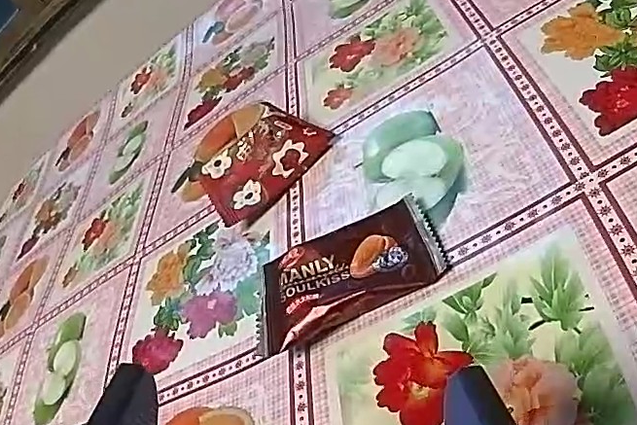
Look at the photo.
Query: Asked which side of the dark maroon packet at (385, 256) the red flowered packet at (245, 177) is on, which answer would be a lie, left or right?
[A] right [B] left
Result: A
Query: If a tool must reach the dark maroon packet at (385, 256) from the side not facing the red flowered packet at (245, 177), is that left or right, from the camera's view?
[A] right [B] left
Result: A
